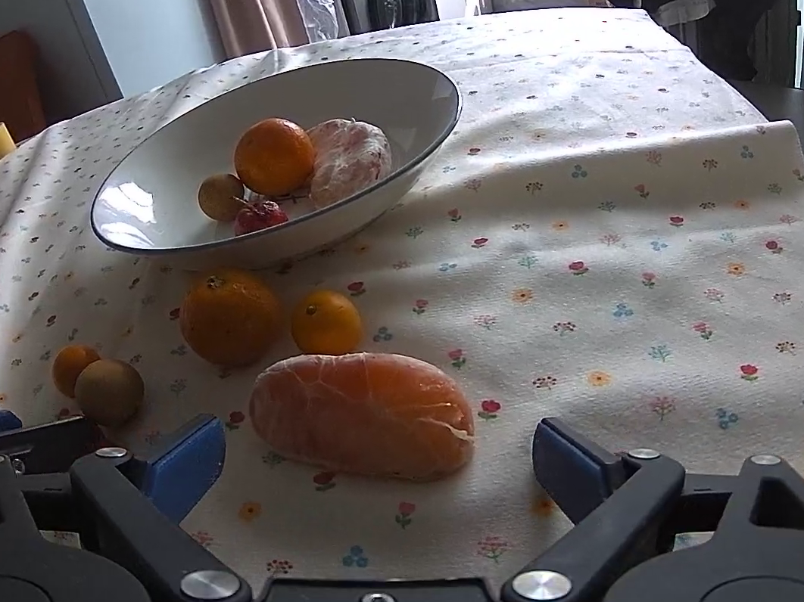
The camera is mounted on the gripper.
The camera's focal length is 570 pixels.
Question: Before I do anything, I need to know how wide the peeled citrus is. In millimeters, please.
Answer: About 38 millimetres

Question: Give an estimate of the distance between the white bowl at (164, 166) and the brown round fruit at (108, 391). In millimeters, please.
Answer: About 185 millimetres

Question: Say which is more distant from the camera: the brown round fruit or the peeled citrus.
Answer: The brown round fruit

